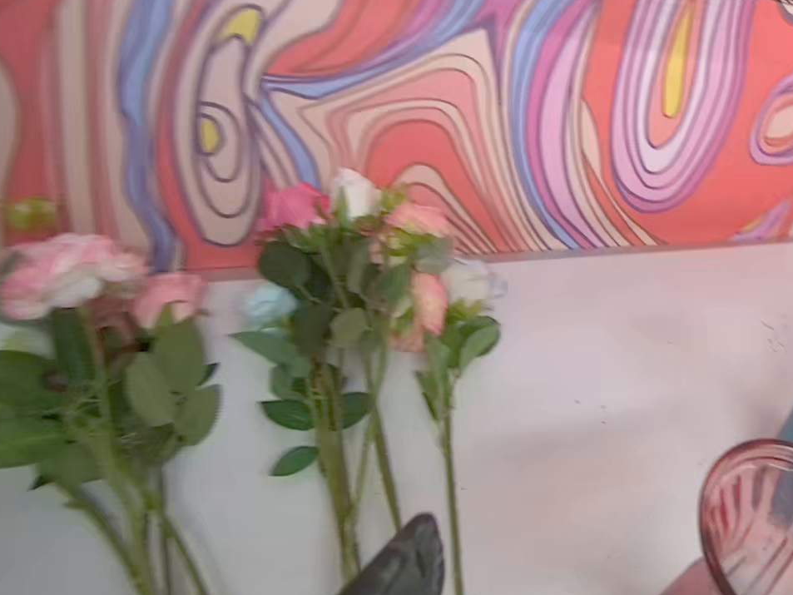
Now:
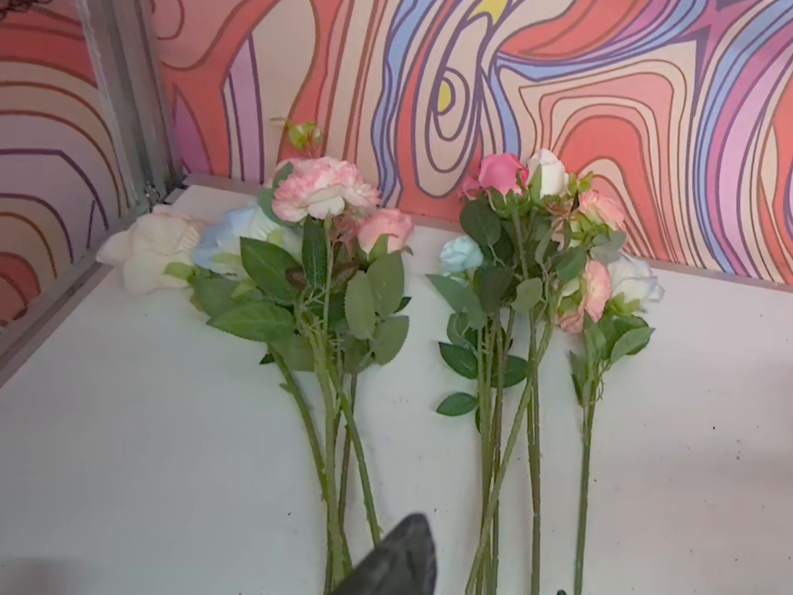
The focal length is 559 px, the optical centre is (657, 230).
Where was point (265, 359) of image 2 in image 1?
[38, 482]
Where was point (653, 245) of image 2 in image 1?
[492, 240]
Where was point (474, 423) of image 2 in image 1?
[319, 473]
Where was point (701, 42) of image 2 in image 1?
[491, 29]
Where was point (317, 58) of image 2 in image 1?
[25, 120]
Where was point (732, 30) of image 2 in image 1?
[520, 12]
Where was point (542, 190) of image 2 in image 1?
[351, 213]
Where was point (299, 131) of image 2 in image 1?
[20, 210]
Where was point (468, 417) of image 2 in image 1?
[310, 469]
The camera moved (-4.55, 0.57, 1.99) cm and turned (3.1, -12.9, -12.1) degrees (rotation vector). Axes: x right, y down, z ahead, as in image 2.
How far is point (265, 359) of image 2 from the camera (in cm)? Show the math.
Match in image 1: (38, 482)
Lens distortion: small, but non-square pixels can throw off triangulation
Depth: about 44.2 cm
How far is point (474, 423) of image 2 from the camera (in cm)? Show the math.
Match in image 1: (319, 473)
Lens distortion: small, but non-square pixels can throw off triangulation
Depth: about 45.8 cm
